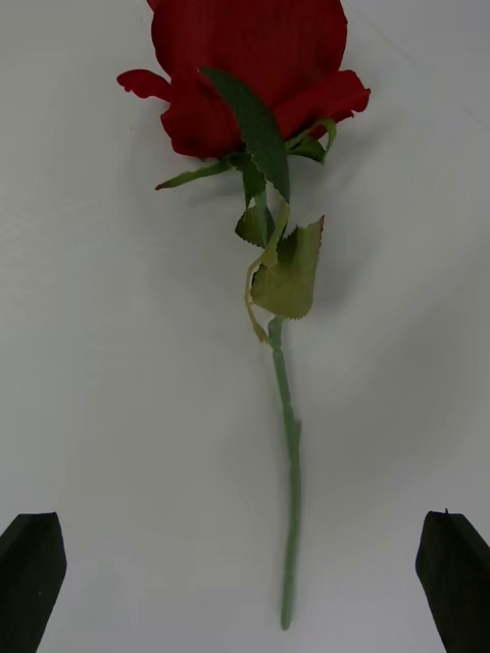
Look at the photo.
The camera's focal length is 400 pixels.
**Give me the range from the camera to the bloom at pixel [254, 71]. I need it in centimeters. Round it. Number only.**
14

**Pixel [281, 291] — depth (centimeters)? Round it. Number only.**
16

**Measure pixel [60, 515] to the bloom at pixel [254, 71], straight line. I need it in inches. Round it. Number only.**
9

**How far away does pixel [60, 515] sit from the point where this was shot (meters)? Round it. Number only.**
0.21

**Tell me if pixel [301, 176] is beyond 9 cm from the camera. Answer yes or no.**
Yes

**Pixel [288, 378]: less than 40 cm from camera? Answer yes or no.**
Yes

